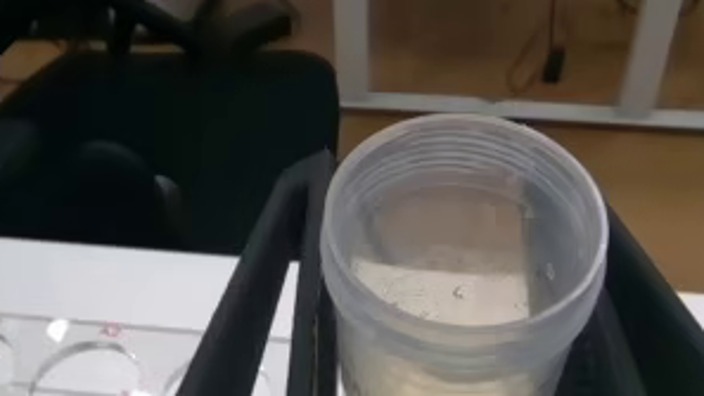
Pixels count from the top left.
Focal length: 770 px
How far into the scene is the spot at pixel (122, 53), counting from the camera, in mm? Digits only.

1060

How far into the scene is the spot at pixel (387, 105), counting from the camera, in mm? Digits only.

1680

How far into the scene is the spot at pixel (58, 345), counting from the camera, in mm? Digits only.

309

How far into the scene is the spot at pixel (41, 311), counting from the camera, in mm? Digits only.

324

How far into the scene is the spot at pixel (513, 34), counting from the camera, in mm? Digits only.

1962

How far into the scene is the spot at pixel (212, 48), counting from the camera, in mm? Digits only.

1057

